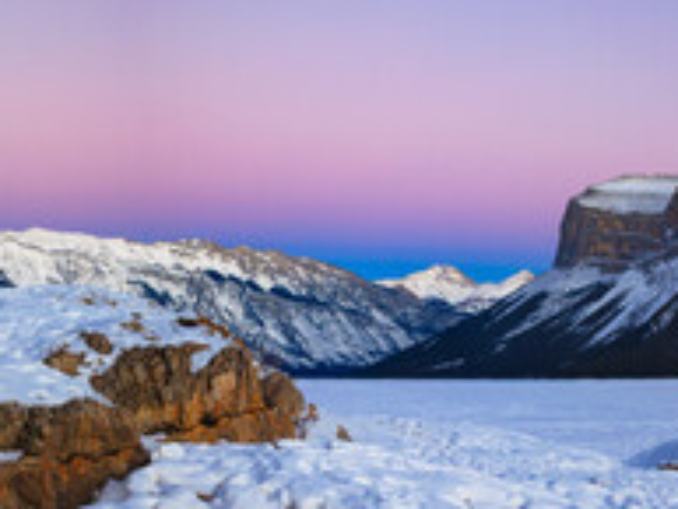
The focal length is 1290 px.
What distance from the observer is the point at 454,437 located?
34.9 meters

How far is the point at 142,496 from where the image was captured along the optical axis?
1519 centimetres

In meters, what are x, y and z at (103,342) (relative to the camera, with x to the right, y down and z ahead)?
(-3.06, 1.20, 18.81)

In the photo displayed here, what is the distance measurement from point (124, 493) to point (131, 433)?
3.81 ft

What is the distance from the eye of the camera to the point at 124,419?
1624cm

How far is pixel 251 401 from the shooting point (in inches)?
786

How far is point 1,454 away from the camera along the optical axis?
15.0 metres

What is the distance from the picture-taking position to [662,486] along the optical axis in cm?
2149

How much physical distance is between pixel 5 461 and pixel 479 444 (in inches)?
757

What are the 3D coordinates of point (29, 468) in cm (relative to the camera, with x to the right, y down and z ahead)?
(-317, 230, 1495)

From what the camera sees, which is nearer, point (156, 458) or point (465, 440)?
point (156, 458)

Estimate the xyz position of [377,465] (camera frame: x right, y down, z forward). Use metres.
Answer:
(0.57, 2.85, 17.74)

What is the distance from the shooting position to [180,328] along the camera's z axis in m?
20.2

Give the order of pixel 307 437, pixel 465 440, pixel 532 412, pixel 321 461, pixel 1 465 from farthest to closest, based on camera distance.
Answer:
pixel 532 412, pixel 465 440, pixel 307 437, pixel 321 461, pixel 1 465

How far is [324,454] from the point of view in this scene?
18.1 meters

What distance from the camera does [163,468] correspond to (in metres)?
16.0

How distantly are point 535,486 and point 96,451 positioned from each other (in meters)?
5.94

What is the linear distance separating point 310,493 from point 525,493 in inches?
126

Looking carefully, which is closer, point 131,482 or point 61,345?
point 131,482

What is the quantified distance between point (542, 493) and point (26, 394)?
6.58 metres

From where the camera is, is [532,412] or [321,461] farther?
[532,412]

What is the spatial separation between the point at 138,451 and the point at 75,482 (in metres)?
1.18

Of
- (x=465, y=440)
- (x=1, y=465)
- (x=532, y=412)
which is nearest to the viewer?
(x=1, y=465)
